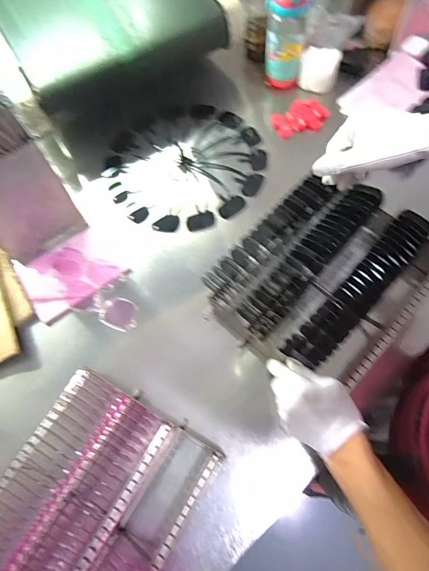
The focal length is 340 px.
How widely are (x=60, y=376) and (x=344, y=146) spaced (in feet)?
1.760

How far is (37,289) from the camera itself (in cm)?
61.4

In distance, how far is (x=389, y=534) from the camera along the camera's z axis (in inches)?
12.19

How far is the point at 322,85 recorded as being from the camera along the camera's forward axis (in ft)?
2.598

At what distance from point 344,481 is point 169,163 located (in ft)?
2.117

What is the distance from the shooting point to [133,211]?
27.26 inches

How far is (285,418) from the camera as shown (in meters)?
0.423

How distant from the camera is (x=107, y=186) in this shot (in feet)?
2.412

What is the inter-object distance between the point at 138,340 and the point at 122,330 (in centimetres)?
3.3

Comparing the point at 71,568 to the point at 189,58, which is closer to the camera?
the point at 71,568

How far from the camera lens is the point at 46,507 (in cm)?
41.5

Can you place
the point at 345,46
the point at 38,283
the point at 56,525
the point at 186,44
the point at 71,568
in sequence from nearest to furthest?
1. the point at 71,568
2. the point at 56,525
3. the point at 38,283
4. the point at 186,44
5. the point at 345,46

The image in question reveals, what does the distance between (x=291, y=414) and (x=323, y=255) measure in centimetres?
24.5

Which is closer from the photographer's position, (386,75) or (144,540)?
(144,540)

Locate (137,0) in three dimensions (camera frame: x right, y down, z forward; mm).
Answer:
(-151, -555, 732)

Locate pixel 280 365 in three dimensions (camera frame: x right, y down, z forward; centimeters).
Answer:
(9.5, 11.8, 47.4)

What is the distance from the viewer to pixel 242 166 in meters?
0.721

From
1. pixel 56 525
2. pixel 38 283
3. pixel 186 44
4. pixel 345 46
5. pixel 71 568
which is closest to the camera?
pixel 71 568

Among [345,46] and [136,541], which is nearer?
[136,541]

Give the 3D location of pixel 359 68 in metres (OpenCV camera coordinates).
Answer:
(0.326, -0.477, 0.804)

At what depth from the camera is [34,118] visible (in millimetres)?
671

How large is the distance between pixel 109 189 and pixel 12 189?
21.1 cm

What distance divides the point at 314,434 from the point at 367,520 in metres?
0.098
